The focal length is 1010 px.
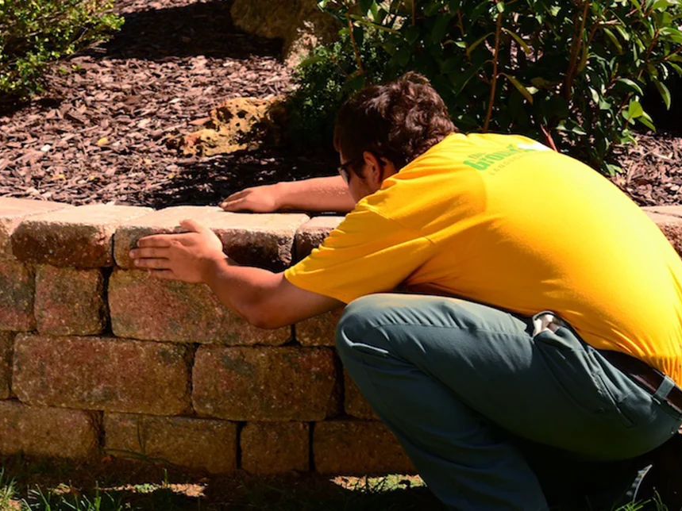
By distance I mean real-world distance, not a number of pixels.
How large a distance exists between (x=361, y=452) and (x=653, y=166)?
87.3 inches

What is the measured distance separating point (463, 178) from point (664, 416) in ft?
2.70

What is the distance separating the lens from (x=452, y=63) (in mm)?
4090

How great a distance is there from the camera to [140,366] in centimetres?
349

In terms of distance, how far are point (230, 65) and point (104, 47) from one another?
0.87m

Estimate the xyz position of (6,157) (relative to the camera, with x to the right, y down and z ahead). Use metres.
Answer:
(-1.73, -0.51, 5.15)

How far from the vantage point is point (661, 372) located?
2.68 m

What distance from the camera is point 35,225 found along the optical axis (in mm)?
3407

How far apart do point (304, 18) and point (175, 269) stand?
10.8 ft

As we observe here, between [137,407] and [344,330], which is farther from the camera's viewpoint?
[137,407]

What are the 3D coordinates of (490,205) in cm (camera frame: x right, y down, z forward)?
(39, -13, 268)

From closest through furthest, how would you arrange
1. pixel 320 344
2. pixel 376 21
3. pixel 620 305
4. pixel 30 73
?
pixel 620 305 → pixel 320 344 → pixel 376 21 → pixel 30 73

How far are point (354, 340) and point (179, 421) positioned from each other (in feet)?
3.40

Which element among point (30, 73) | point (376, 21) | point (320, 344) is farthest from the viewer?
point (30, 73)

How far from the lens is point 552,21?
4.15 meters

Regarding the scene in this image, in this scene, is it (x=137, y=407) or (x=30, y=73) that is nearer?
(x=137, y=407)

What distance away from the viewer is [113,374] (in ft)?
11.5

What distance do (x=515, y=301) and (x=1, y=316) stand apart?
6.16ft

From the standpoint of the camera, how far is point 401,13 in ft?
13.8

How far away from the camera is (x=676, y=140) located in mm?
5100

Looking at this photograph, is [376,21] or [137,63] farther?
[137,63]

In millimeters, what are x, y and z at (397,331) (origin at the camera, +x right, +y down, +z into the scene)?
(150, 202, 2695)

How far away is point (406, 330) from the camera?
106 inches
